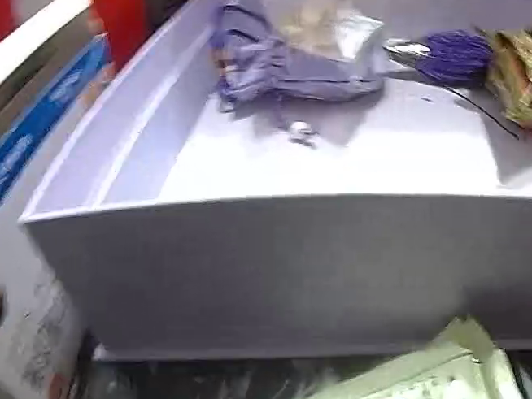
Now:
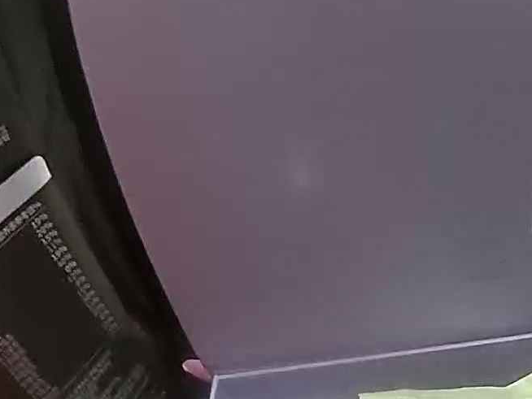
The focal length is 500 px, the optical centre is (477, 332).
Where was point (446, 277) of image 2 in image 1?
out of view
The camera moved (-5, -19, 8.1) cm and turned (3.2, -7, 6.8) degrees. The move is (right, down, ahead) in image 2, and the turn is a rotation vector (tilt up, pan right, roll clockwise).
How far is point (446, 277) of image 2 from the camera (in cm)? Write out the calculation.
Match in image 1: out of view, so can't triangulate
Depth ≈ 13.2 cm
